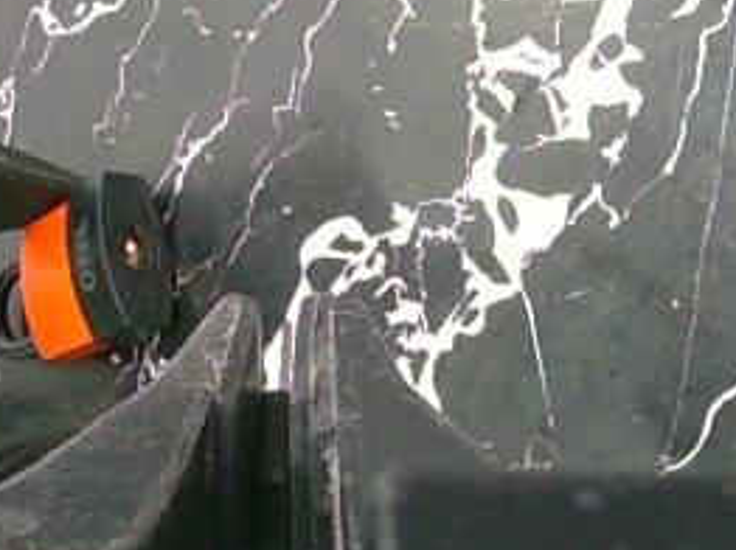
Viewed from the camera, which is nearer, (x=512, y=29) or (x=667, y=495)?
(x=667, y=495)

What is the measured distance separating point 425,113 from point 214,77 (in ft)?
0.24

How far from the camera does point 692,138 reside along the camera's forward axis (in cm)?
23.4

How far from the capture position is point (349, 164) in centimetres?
28.3

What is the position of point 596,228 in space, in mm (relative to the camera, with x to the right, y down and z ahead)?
(50, -11, 244)

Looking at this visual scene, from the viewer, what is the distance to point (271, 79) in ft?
0.98

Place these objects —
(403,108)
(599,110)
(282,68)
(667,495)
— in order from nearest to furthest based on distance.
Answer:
(667,495)
(599,110)
(403,108)
(282,68)

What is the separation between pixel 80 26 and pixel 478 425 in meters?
0.19

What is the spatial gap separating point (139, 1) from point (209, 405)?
25.7cm

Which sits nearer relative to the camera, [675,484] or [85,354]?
[675,484]

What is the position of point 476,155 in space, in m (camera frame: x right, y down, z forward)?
(0.026, -0.029, 0.263)

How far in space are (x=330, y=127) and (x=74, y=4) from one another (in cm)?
11.6

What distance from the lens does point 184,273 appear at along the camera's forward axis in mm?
311

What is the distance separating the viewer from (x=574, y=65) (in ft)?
0.82

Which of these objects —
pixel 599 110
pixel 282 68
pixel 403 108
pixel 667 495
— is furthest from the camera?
pixel 282 68

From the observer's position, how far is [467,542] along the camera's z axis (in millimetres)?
36

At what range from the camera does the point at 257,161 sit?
30.0cm

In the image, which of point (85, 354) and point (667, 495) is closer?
point (667, 495)

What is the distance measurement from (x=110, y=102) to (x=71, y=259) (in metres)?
0.06

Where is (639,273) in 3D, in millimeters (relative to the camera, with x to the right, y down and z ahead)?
(58, -1, 238)

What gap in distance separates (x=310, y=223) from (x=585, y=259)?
3.01 inches

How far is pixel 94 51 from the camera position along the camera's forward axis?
0.34m

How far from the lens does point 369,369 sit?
0.11 metres
